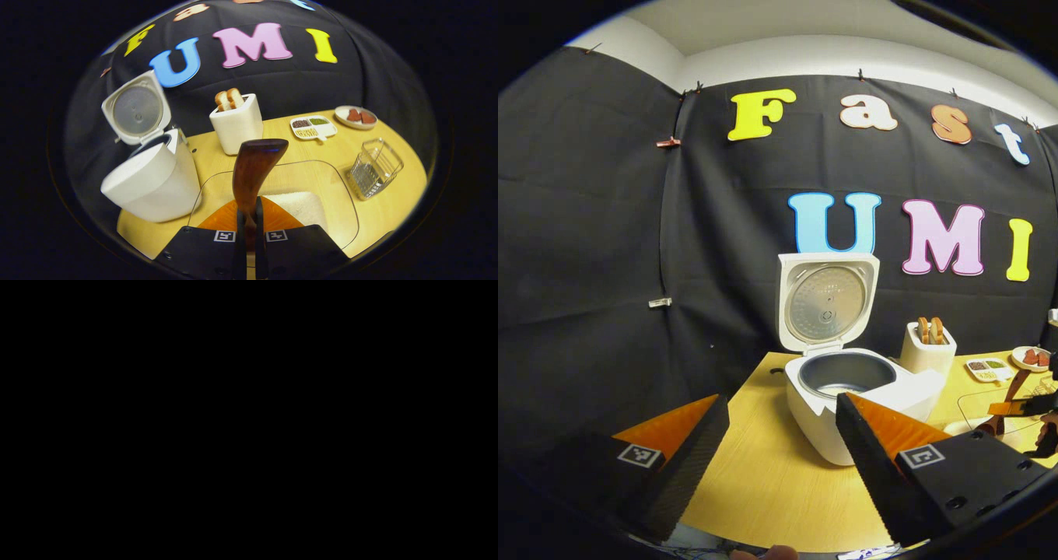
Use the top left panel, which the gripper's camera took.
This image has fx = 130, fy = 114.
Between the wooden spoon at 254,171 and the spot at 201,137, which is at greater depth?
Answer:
The spot at 201,137 sits farther back.
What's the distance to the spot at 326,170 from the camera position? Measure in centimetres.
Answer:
About 26.8 centimetres.
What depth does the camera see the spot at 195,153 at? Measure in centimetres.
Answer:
The camera is 49.0 centimetres from the spot at 195,153.
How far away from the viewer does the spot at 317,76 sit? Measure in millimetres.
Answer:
Close to 504 millimetres.
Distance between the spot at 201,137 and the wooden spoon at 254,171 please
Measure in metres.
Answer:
Just about 0.583 metres.
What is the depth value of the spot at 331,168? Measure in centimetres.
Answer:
About 26.4 centimetres.
